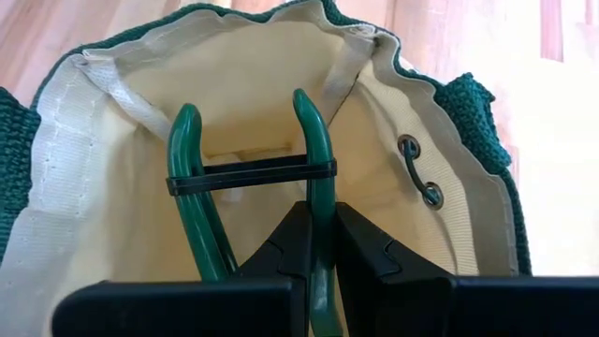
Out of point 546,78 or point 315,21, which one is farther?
point 546,78

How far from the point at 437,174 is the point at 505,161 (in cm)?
2.3

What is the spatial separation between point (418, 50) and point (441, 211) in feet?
0.682

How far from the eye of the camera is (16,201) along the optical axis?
75 millimetres

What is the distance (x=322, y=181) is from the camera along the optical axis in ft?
0.328

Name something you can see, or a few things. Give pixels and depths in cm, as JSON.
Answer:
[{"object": "bag", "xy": [234, 84], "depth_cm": 11.7}]

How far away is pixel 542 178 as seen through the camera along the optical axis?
0.244 metres

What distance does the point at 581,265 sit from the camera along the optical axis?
0.228 m

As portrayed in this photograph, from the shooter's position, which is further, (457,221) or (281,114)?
(281,114)

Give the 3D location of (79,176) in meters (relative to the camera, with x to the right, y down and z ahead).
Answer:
(-0.065, 0.003, 0.090)

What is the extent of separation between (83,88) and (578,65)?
1.249 feet

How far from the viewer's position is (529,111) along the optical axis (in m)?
0.260

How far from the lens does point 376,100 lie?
0.112 metres

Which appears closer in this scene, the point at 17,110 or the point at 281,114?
the point at 17,110

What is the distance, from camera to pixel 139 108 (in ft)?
0.339

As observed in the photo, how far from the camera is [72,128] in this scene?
87mm

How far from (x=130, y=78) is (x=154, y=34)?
1.9 centimetres

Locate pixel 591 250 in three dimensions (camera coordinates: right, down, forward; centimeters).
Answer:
(22.5, 6.4, 23.1)
